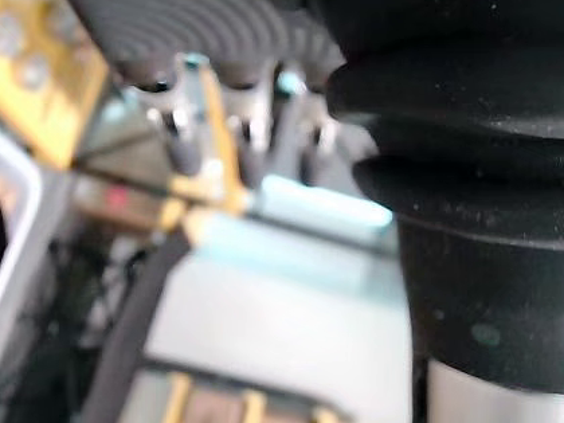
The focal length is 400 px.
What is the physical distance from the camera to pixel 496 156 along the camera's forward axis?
6.7 cm

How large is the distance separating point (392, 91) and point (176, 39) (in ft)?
0.18

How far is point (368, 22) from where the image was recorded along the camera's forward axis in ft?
0.23

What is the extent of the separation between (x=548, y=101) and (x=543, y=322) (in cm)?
3.6

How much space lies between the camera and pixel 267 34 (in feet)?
0.31

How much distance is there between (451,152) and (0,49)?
0.82 m

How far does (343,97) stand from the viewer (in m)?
0.08

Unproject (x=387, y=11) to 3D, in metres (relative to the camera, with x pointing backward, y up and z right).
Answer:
(-0.067, 0.030, 0.016)

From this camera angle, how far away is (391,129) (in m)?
0.08

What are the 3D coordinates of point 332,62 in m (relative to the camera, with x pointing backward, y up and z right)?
(-0.100, 0.034, 0.011)

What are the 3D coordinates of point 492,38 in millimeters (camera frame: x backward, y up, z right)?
(-61, 23, 29)

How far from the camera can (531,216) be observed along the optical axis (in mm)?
62

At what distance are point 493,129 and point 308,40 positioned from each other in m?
0.05

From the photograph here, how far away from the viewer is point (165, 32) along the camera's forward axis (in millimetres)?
96

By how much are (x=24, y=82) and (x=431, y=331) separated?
837 millimetres

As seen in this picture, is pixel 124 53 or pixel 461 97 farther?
pixel 124 53

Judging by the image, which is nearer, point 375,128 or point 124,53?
point 375,128

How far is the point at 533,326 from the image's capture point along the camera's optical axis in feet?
0.23

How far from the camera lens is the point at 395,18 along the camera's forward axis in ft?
0.22

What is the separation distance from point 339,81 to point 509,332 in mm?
53
